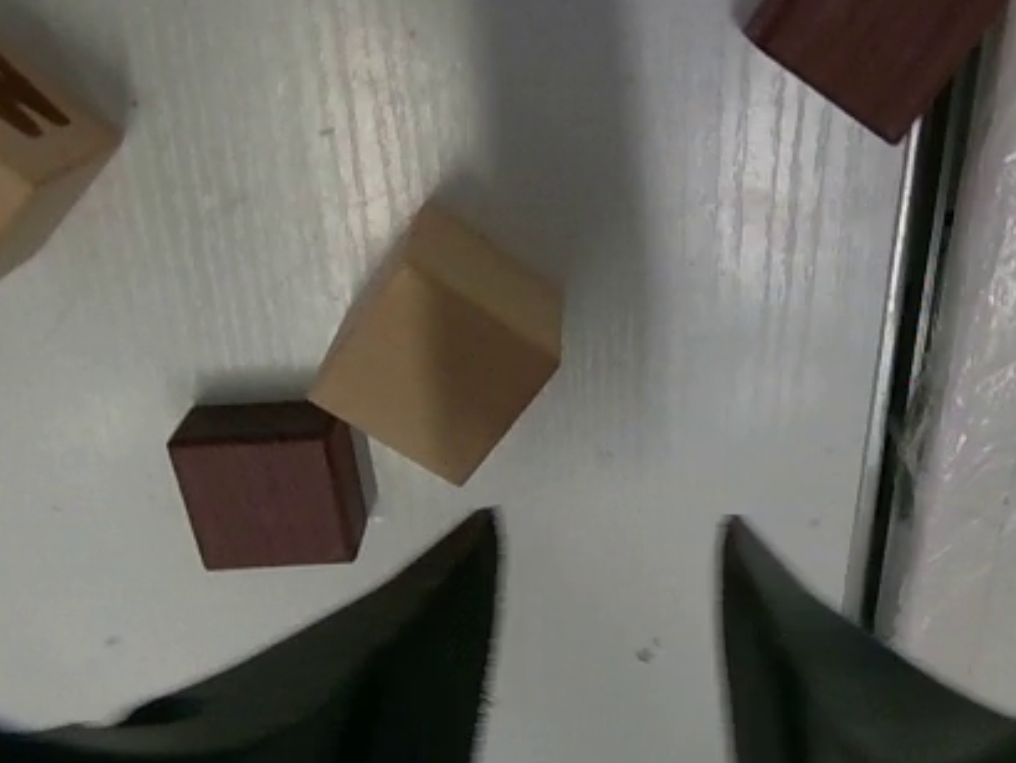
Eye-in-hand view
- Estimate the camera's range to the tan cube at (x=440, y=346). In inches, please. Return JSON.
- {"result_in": 6.0}
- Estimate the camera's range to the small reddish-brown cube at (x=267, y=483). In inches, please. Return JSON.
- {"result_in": 7.1}
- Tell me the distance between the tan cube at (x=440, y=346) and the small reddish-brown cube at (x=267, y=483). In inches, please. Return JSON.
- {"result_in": 2.1}
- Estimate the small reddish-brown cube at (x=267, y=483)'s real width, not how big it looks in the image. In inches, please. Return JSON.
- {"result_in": 1.4}
